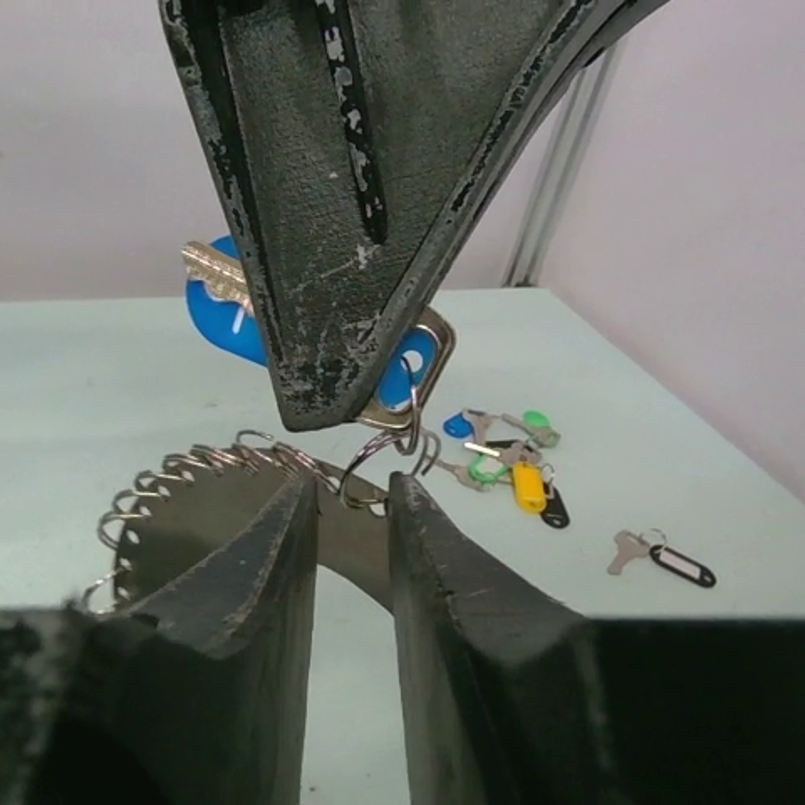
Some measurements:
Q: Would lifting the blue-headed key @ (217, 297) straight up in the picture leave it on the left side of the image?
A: yes
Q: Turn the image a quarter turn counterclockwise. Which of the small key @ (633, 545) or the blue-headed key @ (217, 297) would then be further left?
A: the blue-headed key
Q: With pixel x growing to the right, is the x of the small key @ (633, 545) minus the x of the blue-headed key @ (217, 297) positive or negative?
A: positive
